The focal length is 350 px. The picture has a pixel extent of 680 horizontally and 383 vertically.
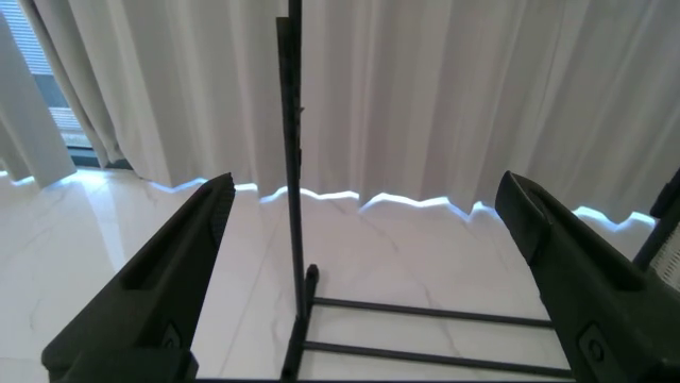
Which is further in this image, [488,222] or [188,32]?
[488,222]

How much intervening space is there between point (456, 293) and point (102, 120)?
4.894 ft

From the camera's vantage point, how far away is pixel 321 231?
127.6 centimetres

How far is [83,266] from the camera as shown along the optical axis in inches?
42.36

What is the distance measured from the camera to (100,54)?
4.057 feet

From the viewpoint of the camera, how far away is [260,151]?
4.435ft

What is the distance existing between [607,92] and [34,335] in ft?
6.019

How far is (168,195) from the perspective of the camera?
1.417 metres

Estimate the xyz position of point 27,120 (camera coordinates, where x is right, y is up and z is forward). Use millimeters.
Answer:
(-1216, 285, 1329)

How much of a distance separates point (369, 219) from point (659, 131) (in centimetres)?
103.8

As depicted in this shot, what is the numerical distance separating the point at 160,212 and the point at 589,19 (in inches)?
62.30

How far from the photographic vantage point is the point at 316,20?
3.652 feet

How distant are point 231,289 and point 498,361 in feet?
2.463

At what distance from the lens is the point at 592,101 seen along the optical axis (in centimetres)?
116.2

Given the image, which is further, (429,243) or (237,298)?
(429,243)

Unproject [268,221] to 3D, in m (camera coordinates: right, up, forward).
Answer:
(-0.266, -0.107, 1.310)

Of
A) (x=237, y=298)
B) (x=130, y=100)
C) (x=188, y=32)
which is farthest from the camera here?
(x=130, y=100)

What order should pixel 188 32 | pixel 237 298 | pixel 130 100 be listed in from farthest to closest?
pixel 130 100 → pixel 188 32 → pixel 237 298

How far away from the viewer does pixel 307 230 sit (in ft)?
4.198

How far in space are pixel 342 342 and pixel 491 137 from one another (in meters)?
0.876

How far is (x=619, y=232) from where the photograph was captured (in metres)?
1.337

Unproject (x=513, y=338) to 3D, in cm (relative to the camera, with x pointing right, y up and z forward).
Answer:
(46.6, -38.6, 91.2)

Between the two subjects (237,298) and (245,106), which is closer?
(237,298)
